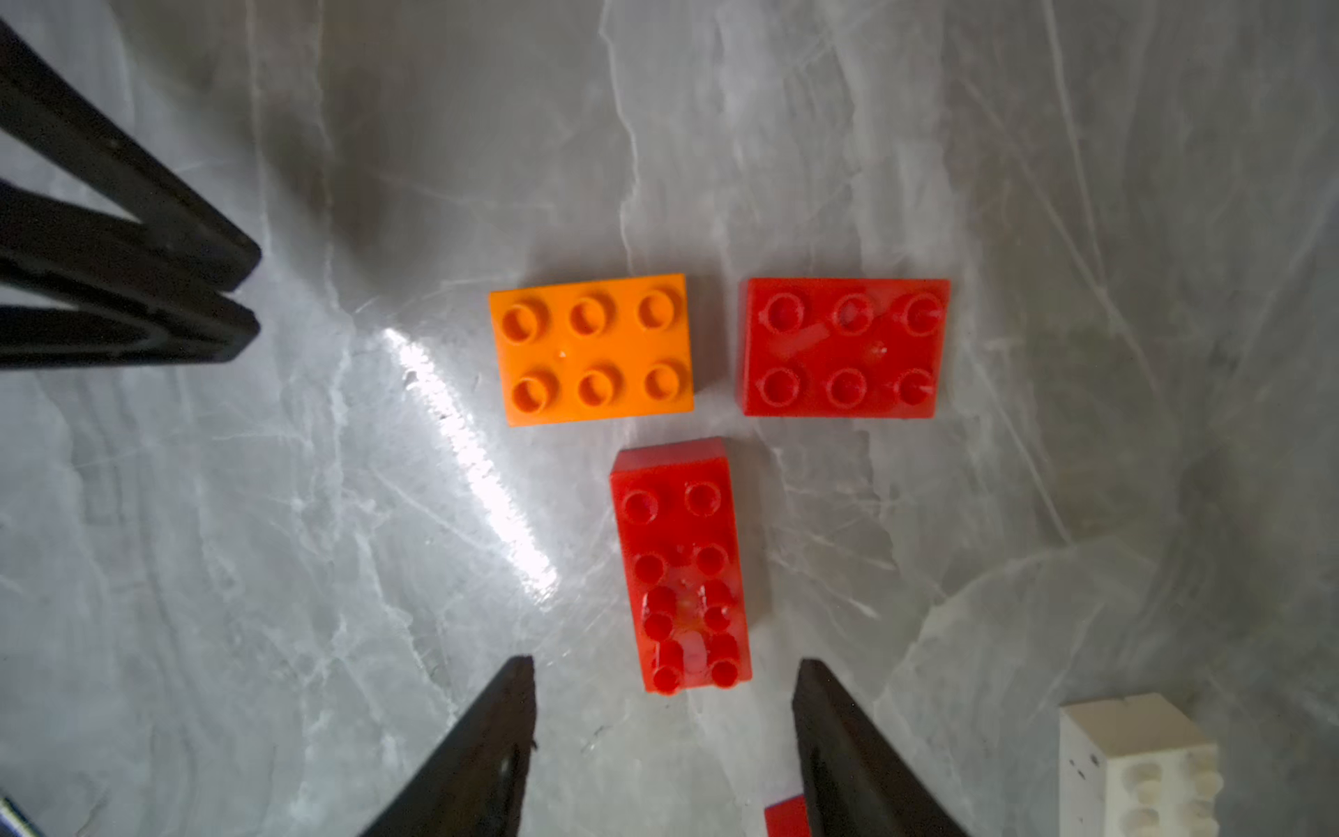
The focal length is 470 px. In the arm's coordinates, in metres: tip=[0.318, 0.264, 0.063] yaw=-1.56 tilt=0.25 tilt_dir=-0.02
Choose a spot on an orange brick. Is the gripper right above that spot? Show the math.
Orange brick: at (593, 341)
Where the gripper would land: (668, 594)
Offset right in the image ≈ -0.018 m
Offset up in the image ≈ 0.061 m
Image right, in the arm's axes = (cos(yaw), sin(yaw)) = (cos(-1.56), sin(-1.56)) = (0.011, -1.000)
Image up, in the arm's axes = (-sin(yaw), cos(yaw)) = (1.000, 0.011)
Move = offset right × image right + offset up × image up = -0.018 × (0.011, -1.000) + 0.061 × (1.000, 0.011) = (0.061, 0.019) m
Target = tip + move = (0.318, 0.264) + (0.061, 0.019) = (0.379, 0.283) m
Distance to move = √(0.061² + 0.019²) = 0.064 m
Lined up (within 0.02 m)? 0.064 ≥ 0.02, so no
